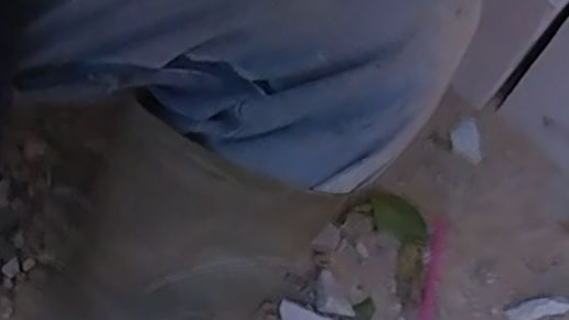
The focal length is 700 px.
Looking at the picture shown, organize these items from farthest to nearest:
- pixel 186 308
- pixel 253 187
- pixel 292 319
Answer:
pixel 292 319
pixel 186 308
pixel 253 187

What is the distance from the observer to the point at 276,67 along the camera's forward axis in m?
0.35

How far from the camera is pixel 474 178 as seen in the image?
716mm

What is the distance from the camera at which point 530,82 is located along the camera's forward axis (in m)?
0.65

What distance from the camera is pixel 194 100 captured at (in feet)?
1.26

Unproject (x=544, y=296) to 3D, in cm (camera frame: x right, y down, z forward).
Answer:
(23.6, 12.6, 67.7)

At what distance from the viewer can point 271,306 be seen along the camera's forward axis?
2.173ft

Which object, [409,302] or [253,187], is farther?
[409,302]

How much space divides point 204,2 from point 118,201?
0.579 feet

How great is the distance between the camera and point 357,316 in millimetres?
661

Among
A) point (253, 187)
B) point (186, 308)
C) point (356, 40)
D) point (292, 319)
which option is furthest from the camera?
point (292, 319)

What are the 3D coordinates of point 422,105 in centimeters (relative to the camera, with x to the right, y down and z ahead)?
(6.8, -2.7, 36.5)

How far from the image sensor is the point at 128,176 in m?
0.45

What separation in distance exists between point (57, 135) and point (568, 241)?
0.50 meters

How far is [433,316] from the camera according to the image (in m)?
0.67

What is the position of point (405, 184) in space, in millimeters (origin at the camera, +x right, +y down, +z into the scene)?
(119, 25, 722)

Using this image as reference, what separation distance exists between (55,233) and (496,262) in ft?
1.41

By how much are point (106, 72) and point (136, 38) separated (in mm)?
28

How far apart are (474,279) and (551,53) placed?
8.49 inches

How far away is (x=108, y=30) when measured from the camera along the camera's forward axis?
37.2cm

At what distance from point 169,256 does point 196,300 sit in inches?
2.38

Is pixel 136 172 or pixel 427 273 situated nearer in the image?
pixel 136 172

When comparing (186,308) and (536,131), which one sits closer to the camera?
(186,308)
